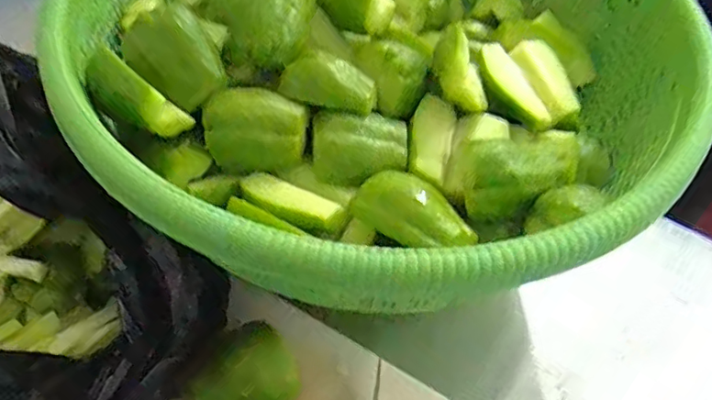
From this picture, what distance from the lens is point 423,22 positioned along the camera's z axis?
53.7 cm

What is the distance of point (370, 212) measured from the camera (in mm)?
364

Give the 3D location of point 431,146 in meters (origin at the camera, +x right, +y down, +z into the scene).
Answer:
(0.053, -0.038, 0.398)

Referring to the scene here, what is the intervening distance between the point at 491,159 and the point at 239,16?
19.9 centimetres

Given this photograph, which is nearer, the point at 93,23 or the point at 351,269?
the point at 351,269

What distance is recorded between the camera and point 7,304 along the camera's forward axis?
1.310ft

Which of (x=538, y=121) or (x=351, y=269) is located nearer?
(x=351, y=269)

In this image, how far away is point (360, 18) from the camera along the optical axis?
436 millimetres

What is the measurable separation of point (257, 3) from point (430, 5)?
209 mm

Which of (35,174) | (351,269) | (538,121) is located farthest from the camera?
(538,121)

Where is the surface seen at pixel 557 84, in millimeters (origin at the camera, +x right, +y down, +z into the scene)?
(156, -89, 437)

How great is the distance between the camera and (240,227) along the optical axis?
0.963ft

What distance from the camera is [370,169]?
15.28 inches

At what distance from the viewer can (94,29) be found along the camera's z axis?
1.479 ft

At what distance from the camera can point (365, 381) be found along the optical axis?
46.9 cm

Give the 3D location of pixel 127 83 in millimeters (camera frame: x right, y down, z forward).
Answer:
(-141, -73, 351)

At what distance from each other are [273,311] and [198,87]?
20.1 cm

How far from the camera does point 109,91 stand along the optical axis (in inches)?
14.26

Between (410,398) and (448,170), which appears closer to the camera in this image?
(448,170)

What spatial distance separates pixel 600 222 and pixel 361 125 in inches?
6.59

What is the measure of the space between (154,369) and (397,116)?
24.7 centimetres

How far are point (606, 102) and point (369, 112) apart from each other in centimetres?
25.6

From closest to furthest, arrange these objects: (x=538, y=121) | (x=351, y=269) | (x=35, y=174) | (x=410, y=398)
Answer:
(x=351, y=269) < (x=35, y=174) < (x=538, y=121) < (x=410, y=398)
